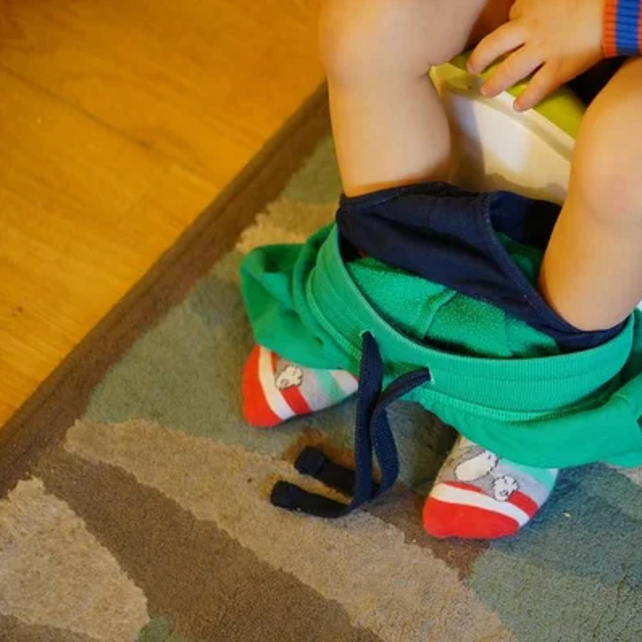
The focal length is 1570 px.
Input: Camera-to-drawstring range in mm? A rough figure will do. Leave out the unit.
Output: 772
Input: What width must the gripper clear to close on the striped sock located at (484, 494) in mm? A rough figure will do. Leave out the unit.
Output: 68
